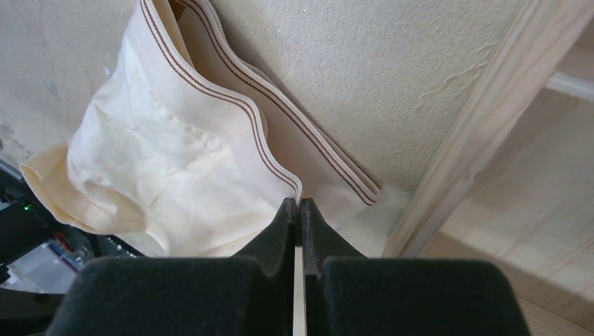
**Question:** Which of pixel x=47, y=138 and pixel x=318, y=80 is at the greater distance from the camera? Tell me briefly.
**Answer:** Looking at pixel x=47, y=138 and pixel x=318, y=80, the one further back is pixel x=47, y=138.

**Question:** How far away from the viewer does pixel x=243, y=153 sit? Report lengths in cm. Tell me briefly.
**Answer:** Pixel x=243, y=153 appears at a camera distance of 16 centimeters.

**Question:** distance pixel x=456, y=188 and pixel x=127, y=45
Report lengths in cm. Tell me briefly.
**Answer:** Pixel x=127, y=45 lies at a distance from pixel x=456, y=188 of about 16 centimeters.

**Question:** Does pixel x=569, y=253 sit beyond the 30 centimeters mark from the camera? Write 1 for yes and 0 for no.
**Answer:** 0

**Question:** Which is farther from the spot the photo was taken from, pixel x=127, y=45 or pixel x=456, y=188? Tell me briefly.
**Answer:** Between pixel x=127, y=45 and pixel x=456, y=188, the more distant from the lens is pixel x=127, y=45.

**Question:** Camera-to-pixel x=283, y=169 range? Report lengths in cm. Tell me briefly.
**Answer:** Pixel x=283, y=169 has a depth from the camera of 15 centimeters.

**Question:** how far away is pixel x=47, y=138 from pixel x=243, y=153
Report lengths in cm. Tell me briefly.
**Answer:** Pixel x=47, y=138 lies at a distance from pixel x=243, y=153 of about 27 centimeters.

